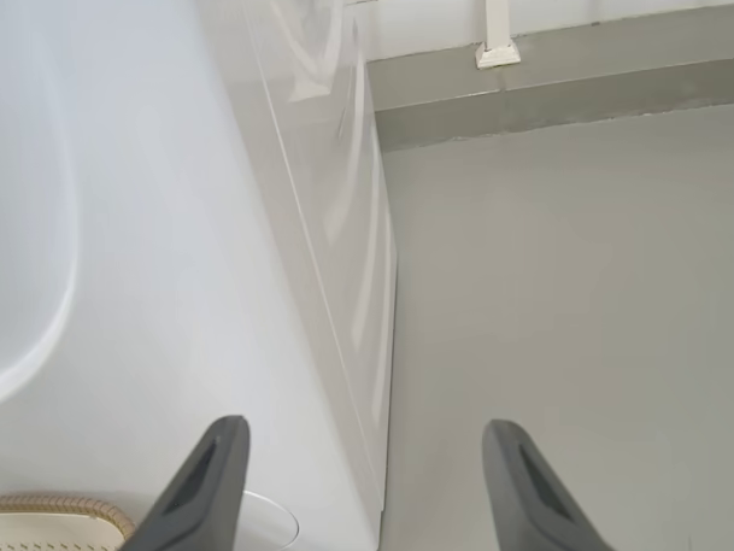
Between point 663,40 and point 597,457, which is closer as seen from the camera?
point 597,457

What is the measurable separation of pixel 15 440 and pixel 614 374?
1.675 feet

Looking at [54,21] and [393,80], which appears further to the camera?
[393,80]

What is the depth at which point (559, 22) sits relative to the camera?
3.540 ft

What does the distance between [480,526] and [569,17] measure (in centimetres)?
92.0

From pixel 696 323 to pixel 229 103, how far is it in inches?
21.79

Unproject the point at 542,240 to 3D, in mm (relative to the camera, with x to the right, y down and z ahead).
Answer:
(222, -42, 766)

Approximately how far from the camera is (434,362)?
625mm

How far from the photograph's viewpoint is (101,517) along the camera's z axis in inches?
15.25

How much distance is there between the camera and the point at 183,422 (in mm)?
349

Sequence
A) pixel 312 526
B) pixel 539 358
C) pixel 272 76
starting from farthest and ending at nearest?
pixel 539 358 > pixel 312 526 > pixel 272 76

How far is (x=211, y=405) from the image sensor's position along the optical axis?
13.26 inches

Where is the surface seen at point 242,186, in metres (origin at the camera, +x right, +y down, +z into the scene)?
(-0.051, -0.036, 0.246)

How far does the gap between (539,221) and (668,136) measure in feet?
0.929

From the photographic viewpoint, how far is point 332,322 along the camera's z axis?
0.332 m

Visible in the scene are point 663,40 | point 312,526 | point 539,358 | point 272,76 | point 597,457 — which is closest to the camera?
point 272,76

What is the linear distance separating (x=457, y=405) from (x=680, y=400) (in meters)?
0.199

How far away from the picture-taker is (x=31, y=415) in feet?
1.162

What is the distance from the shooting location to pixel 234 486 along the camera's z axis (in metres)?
0.091

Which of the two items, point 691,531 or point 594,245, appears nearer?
point 691,531

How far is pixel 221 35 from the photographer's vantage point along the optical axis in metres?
0.221

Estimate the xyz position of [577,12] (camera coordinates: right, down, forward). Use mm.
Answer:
(360, -446, 1069)

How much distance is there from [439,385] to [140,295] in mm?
375
